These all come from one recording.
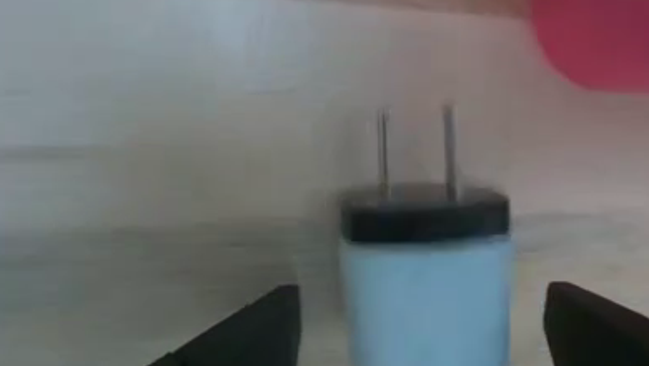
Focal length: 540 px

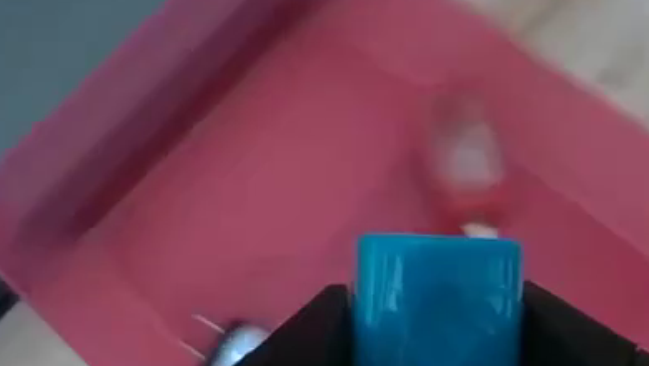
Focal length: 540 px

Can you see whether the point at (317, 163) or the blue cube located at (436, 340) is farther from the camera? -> The point at (317, 163)
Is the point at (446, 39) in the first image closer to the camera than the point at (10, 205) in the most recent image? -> Yes
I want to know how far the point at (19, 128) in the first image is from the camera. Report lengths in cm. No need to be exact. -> 10cm
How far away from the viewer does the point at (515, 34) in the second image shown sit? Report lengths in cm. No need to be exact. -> 27cm
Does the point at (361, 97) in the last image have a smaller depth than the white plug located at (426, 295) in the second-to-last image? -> No
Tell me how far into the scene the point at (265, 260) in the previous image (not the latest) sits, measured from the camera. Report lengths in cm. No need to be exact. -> 11cm
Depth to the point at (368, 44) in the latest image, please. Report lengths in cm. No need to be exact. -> 28cm
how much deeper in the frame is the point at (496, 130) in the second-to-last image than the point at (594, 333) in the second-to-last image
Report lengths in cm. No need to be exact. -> 4cm
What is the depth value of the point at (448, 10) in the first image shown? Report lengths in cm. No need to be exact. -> 12cm
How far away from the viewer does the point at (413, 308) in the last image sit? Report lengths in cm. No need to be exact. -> 8cm
